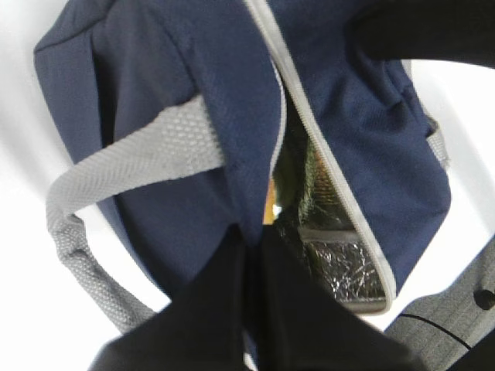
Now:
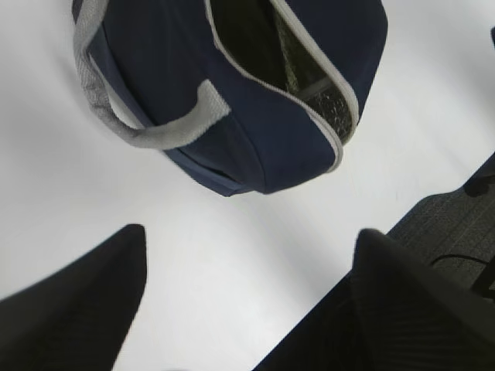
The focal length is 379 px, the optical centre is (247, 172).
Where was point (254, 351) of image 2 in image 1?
out of view
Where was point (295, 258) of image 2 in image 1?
out of view
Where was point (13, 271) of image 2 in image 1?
out of view
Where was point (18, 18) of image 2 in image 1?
out of view
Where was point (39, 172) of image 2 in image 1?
out of view
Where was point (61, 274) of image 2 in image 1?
on the gripper
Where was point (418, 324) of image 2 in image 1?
on the gripper
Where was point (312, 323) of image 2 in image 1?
out of view
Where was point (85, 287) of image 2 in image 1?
on the gripper
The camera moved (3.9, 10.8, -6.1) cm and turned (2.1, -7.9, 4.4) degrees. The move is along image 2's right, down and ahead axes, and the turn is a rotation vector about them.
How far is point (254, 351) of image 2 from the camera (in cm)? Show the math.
Match in image 1: out of view, so can't triangulate
Estimated depth ≈ 36.8 cm
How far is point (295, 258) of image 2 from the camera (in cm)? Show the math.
Match in image 1: out of view, so can't triangulate
Estimated depth ≈ 38.4 cm
